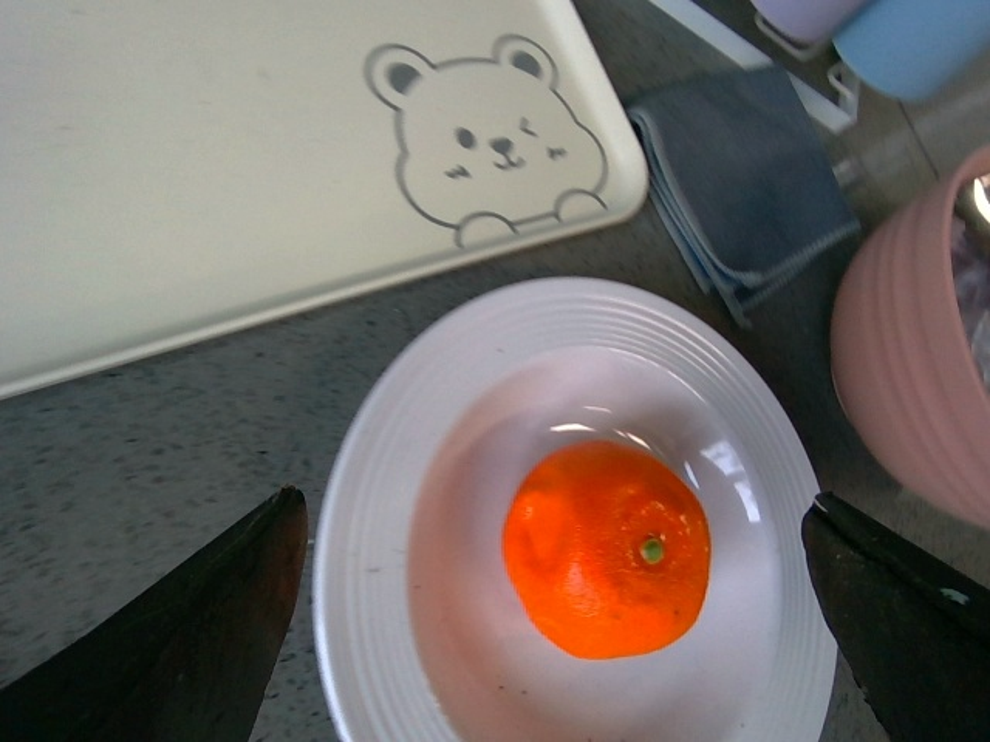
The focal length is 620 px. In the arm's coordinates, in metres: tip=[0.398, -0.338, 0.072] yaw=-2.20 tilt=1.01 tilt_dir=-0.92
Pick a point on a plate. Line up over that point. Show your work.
Plate: at (430, 653)
Where the gripper would land: (371, 574)
Offset right in the picture ≈ 0.025 m
Offset up in the picture ≈ -0.021 m
Picture right, in the arm's axes = (cos(yaw), sin(yaw)) = (cos(-2.20), sin(-2.20)) = (-0.589, -0.808)
Picture up, in the arm's axes = (-sin(yaw), cos(yaw)) = (0.808, -0.589)
Move = offset right × picture right + offset up × picture up = 0.025 × (-0.589, -0.808) + (-0.021) × (0.808, -0.589) = (-0.032, -0.008) m
Goal = tip + move = (0.398, -0.338) + (-0.032, -0.008) = (0.366, -0.346) m
Distance to move = √((-0.032)² + (-0.008)²) = 0.033 m
Lined up before the move (within 0.02 m)? 0.033 ≥ 0.02, so no
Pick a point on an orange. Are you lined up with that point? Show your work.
Orange: at (607, 541)
Where the gripper would land: (371, 574)
Offset right in the picture ≈ 0.069 m
Offset up in the picture ≈ 0.013 m
Picture right, in the arm's axes = (cos(yaw), sin(yaw)) = (cos(-2.20), sin(-2.20)) = (-0.589, -0.808)
Picture up, in the arm's axes = (-sin(yaw), cos(yaw)) = (0.808, -0.589)
Move = offset right × picture right + offset up × picture up = 0.069 × (-0.589, -0.808) + 0.013 × (0.808, -0.589) = (-0.030, -0.063) m
Goal = tip + move = (0.398, -0.338) + (-0.030, -0.063) = (0.368, -0.401) m
Distance to move = √((-0.030)² + (-0.063)²) = 0.070 m
Lined up (within 0.02 m)? 0.070 ≥ 0.02, so no
